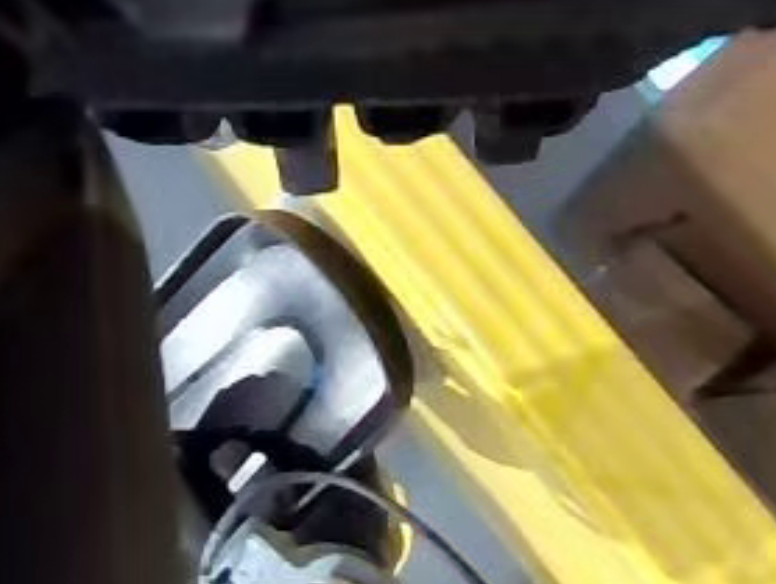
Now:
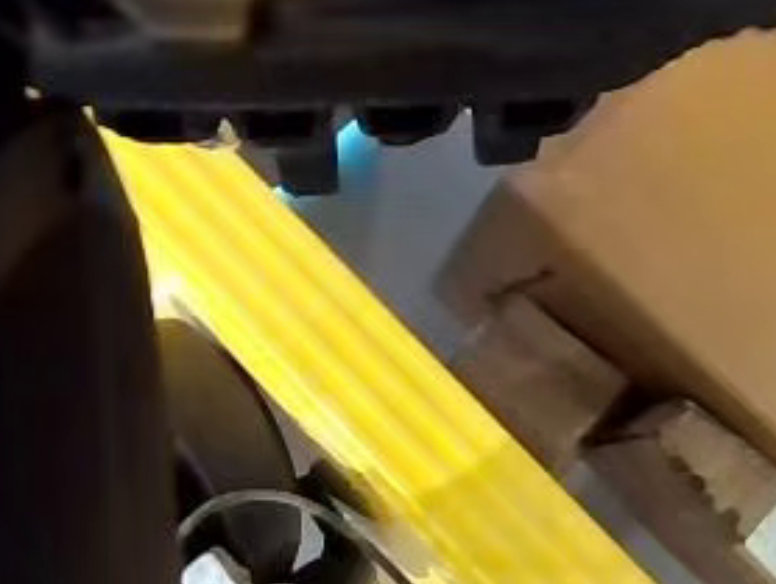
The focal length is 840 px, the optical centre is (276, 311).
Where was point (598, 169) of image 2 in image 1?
[749, 109]
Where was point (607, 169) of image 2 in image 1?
[758, 110]
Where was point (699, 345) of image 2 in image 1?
out of view
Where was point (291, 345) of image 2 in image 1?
[437, 265]
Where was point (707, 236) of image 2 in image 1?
out of view
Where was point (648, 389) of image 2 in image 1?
out of view
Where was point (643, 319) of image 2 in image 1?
out of view
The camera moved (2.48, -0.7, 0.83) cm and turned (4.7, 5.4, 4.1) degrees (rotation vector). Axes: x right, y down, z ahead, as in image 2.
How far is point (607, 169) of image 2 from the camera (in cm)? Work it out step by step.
In image 1: (758, 110)
Lens distortion: small
Without the rotation = (758, 110) rotated by (-4.7, -5.4, -4.1) degrees = (639, 160)
Disparity in x = 639 - 607 = 32 px
Pixels from centre = 639 - 276 = 363 px
Depth = (focal length * move right - pixels from centre * move ahead) / disparity = (840 * 2.48 - 363 * 0.83) / 32 = (2083.2 - 301.29) / 32 = 1781.91 / 32 = 55.7 cm
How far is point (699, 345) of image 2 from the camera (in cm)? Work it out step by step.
In image 1: out of view, so can't triangulate
Estimated depth ~ 54.9 cm
